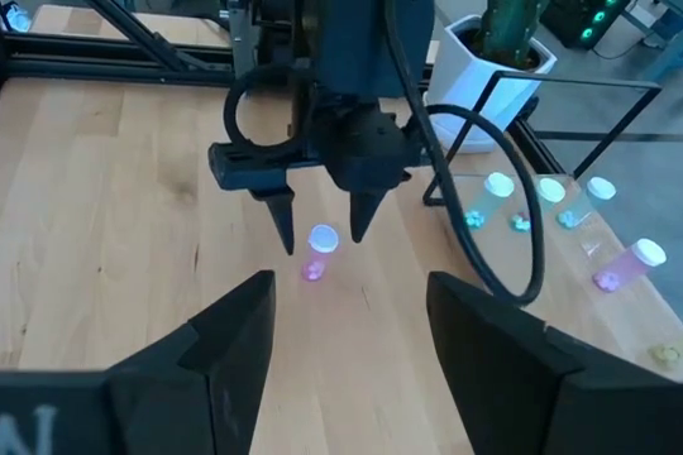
The remaining forward travel before the fingers are even with the pink-topped bottle at column 324, row 238 is 253 millimeters.
Measured from the fingertips, the white ribbed cap at column 649, row 252 is 405 millimeters away.
